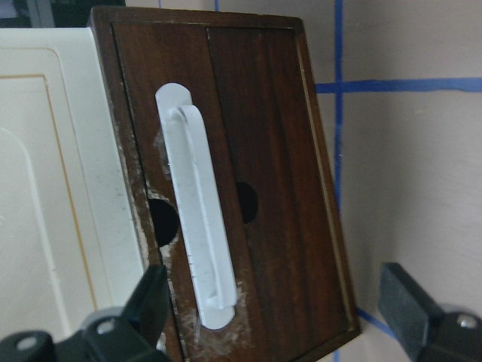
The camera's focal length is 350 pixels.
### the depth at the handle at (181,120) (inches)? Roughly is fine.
About 11 inches.

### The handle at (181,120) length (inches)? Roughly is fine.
About 8 inches.

